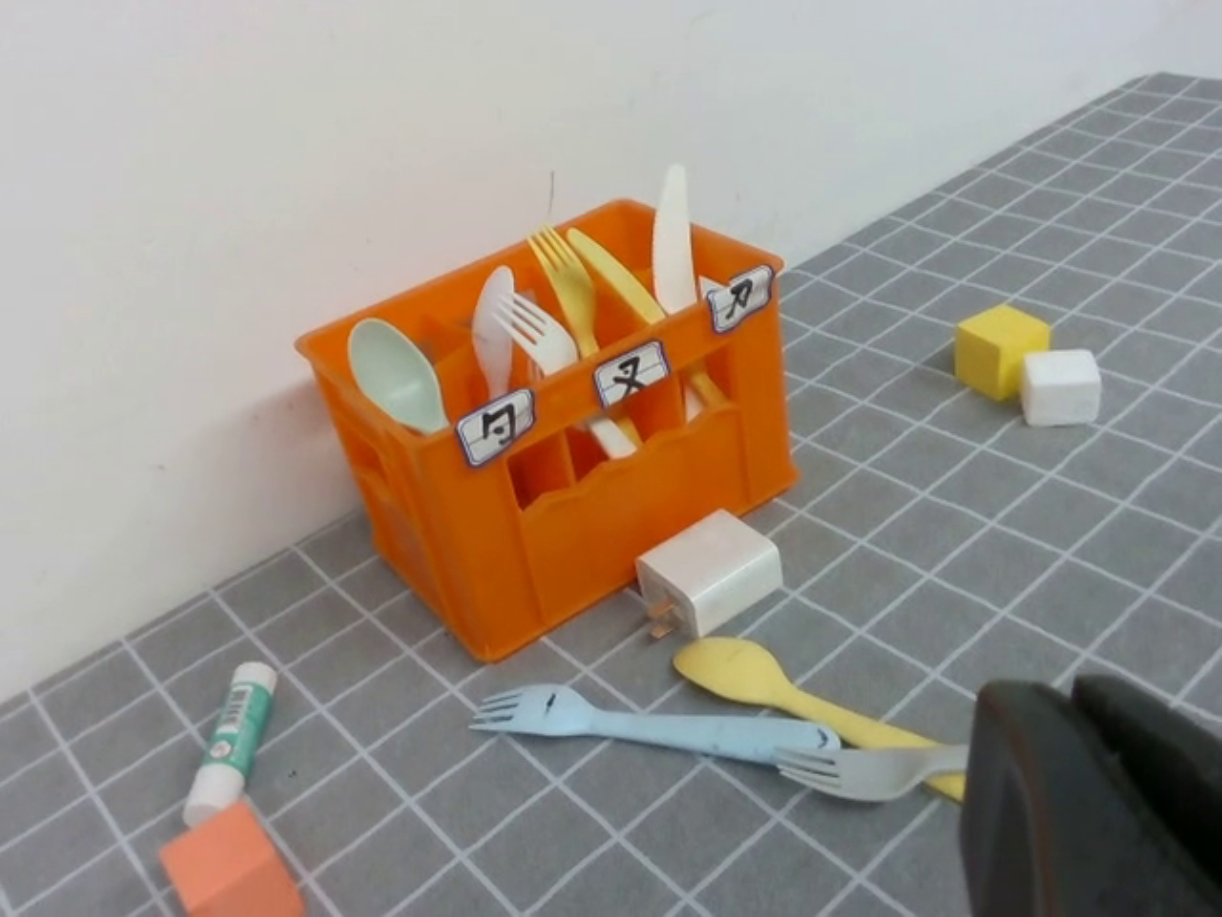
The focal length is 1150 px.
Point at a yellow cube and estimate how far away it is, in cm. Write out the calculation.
Pixel: (995, 339)
Edges: (974, 389), (1018, 310)
Apparent size = sqrt((1018 - 974)^2 + (389 - 310)^2) = 90 px
Actual size ≈ 5.0 cm
Depth = focal length * actual size / apparent size = 1150 * 5.0 / 90 = 63.9 cm
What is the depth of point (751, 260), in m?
0.578
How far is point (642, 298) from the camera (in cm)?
56.6
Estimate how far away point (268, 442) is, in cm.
63.7
